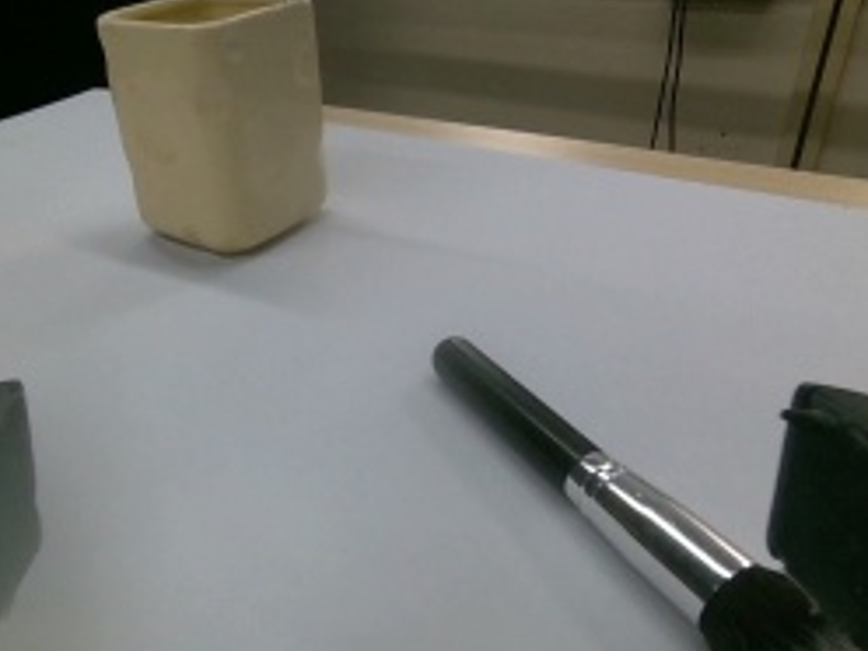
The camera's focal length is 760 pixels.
Treated as a south-up map, would the cream square cup lie to the south of the silver ferrule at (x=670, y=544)?

yes

Which way should the cream square cup slide to reach the farther side edge of the photo, left or right?

right

Starting from the centre of the picture, which direction leads toward the silver ferrule, right or left?

right

To push the silver ferrule away from the cream square cup, which side of the silver ferrule does my hand go on, left or right, from the camera's view?

left

Suppose the gripper picks items starting from the bottom of the frame and working up. Which of the cream square cup or the silver ferrule does it pick first?

the silver ferrule

Pulled directly away from the camera, would the cream square cup lead the way ahead of the silver ferrule?

yes

